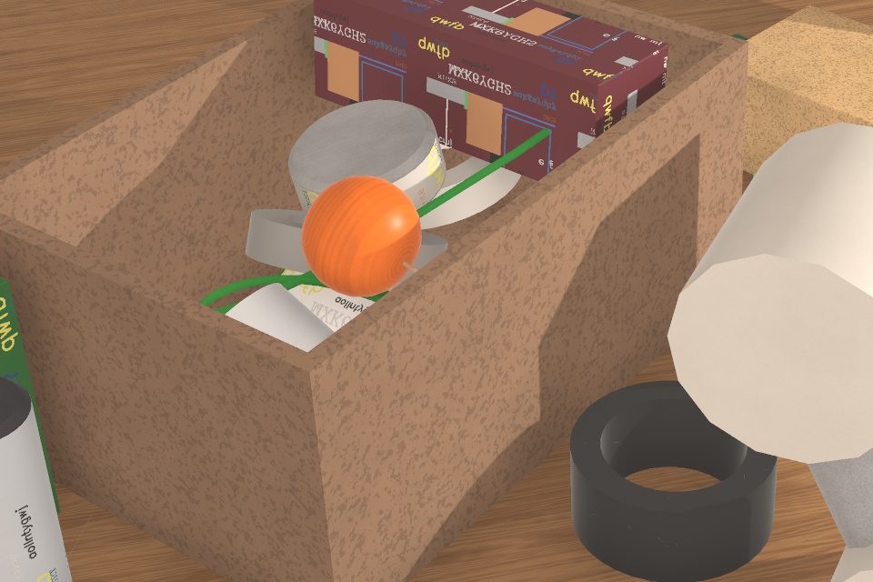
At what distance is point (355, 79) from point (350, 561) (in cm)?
33.3

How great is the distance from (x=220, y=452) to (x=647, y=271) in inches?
11.23

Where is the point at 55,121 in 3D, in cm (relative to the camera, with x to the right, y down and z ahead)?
(-28.4, -12.6, 139.2)

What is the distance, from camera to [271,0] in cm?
154.1

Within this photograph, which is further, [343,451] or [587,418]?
[587,418]

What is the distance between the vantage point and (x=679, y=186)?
1.06 meters

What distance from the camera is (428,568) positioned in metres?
0.97

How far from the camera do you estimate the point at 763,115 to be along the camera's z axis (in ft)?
4.08

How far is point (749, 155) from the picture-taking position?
1.27 meters

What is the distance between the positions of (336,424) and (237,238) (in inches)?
12.59

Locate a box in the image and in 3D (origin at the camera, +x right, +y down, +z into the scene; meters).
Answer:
(488,71), at (0.029, -0.124, 1.052)

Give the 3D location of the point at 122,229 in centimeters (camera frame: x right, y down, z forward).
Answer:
(-18.1, -3.5, 107.8)

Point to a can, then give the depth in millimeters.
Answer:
(370, 150), 1031 millimeters

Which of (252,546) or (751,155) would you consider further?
(751,155)

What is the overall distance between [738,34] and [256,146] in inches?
18.47

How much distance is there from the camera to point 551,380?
3.342 ft

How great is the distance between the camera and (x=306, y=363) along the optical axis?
2.764 ft

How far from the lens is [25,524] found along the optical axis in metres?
0.91

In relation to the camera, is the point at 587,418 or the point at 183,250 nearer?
the point at 587,418
